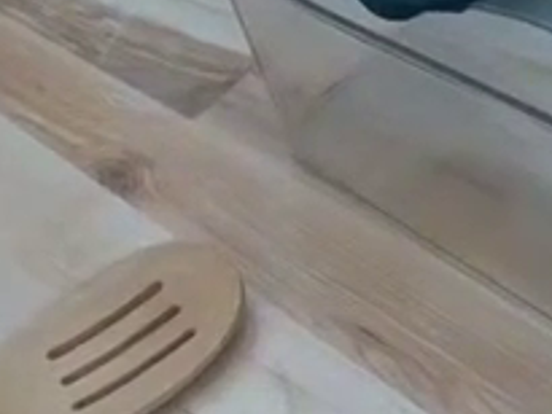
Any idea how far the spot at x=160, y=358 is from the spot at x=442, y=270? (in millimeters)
Around 92 mm
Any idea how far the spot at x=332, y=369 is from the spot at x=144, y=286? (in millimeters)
Around 72 mm
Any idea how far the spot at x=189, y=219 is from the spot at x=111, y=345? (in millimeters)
Around 58 mm
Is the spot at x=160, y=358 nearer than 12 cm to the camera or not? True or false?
False
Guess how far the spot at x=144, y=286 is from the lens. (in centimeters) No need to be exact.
Around 29 cm
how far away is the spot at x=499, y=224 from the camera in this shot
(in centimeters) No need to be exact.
Around 28 cm
